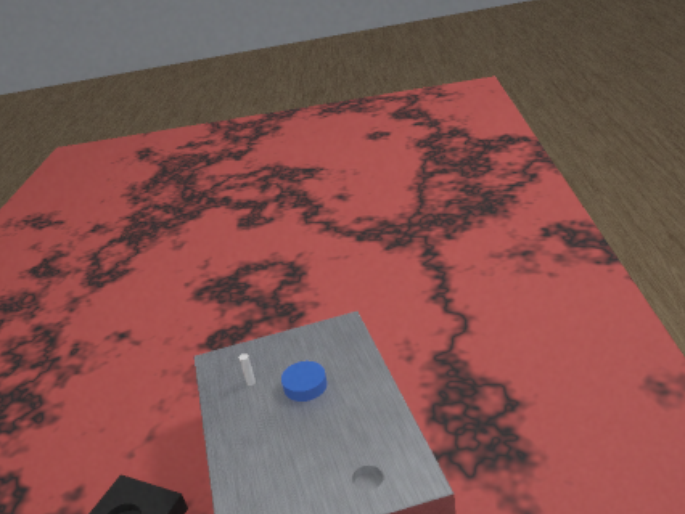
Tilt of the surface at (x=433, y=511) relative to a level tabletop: 90 degrees
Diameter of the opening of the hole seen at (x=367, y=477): 13mm
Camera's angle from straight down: 59 degrees
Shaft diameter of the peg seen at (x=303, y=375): 21mm
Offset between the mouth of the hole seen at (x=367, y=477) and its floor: 5mm
